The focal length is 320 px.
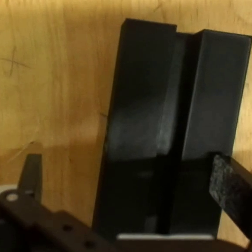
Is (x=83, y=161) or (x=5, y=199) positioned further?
(x=83, y=161)

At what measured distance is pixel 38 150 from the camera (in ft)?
0.552

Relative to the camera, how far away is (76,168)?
6.84 inches

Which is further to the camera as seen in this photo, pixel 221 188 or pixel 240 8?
pixel 240 8

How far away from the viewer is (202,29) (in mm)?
163

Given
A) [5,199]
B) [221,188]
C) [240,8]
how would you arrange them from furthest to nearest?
[240,8], [221,188], [5,199]

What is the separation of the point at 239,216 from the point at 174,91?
65 millimetres

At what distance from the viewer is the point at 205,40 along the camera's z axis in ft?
0.532

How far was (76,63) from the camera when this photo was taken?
168 mm

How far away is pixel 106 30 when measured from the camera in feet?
0.555

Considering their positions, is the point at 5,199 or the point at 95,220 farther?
the point at 95,220

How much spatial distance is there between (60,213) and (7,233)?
0.026m

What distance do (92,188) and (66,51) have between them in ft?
0.251

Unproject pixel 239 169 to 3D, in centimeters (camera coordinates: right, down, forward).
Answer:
(4.7, 1.9, 14.8)

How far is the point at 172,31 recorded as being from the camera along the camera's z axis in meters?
0.160

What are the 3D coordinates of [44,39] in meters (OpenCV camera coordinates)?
(-0.043, -0.046, 0.163)

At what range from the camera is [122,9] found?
0.170 meters

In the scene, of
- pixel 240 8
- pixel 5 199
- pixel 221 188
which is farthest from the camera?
pixel 240 8

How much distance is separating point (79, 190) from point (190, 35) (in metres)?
0.100

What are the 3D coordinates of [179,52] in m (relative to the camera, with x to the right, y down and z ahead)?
(0.027, -0.037, 0.170)

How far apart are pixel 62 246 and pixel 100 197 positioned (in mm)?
80

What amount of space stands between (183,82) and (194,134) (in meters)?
0.027

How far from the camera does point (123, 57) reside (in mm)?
157
